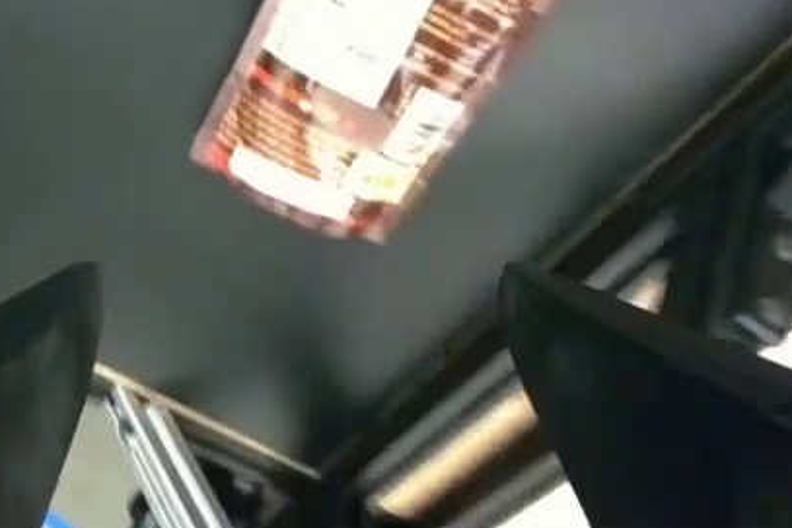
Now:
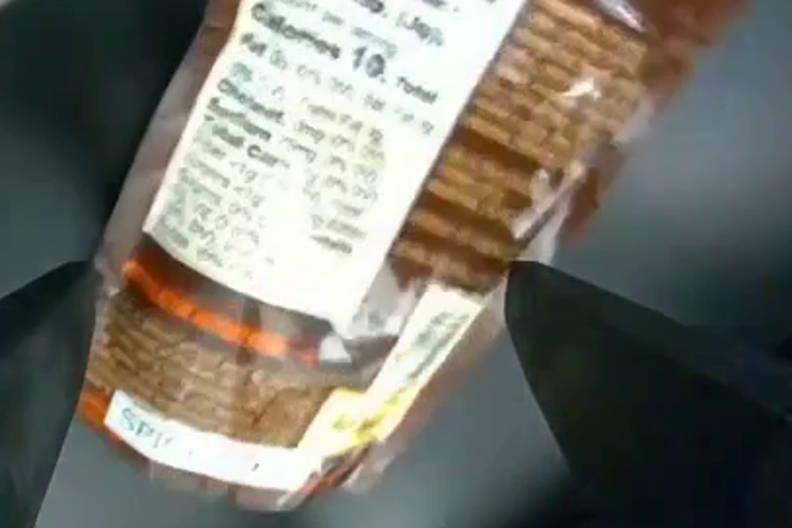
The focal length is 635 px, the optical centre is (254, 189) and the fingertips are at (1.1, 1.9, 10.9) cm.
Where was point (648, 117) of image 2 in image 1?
out of view
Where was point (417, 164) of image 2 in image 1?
[416, 13]
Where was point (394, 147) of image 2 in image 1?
[402, 1]
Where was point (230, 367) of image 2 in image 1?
[303, 126]
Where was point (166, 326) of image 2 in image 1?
[269, 99]
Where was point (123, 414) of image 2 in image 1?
[239, 157]
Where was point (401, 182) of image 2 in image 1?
[407, 23]
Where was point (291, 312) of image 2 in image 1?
[341, 96]
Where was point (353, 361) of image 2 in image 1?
[377, 135]
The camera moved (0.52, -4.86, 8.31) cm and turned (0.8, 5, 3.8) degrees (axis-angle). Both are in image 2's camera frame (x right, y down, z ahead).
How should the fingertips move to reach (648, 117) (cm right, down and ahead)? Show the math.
Match in image 1: out of view, so can't triangulate
Depth by eye ≈ 9.8 cm
Right of the camera = (x − centre x) × depth ÷ focal length = (648 − 254) × 9.8 ÷ 635 = 6.1 cm
Down from the camera = (y − centre y) × depth ÷ focal length = (117 − 189) × 9.8 ÷ 635 = -1.1 cm
Offset = (right, down, depth) − fingertips = (6.1, -1.1, 9.8) − (1.1, 1.9, 10.9) = (5.0, -3.0, -1.1) cm
Between the fingers? no
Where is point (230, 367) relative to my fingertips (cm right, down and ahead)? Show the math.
Match in image 1: (303, 126)
Lens distortion: small
Corrected for the turn = (303, 126) rotated by (-0.8, -5, -3.8) degrees = (244, 134)
Disparity in y = 134 − 367 = -233 px
Pixels from centre = 134 − 189 = -55 px
Depth = (focal length × move down − pixels from centre × move ahead) ÷ disparity = (635 × (-4.86) − (-55) × 8.31) ÷ (-233) = (-3086.1 − (-457.05)) ÷ (-233) = -2629.05 ÷ (-233) = 11.3 cm
Right of the camera = (x − centre x) × depth ÷ focal length = (230 − 254) × 11.3 ÷ 635 = -0.4 cm
Down from the camera = (y − centre y) × depth ÷ focal length = (367 − 189) × 11.3 ÷ 635 = 3.2 cm
Offset = (right, down, depth) − fingertips = (-0.4, 3.2, 11.3) − (1.1, 1.9, 10.9) = (-1.5, 1.3, 0.4) cm
Between the fingers? maybe
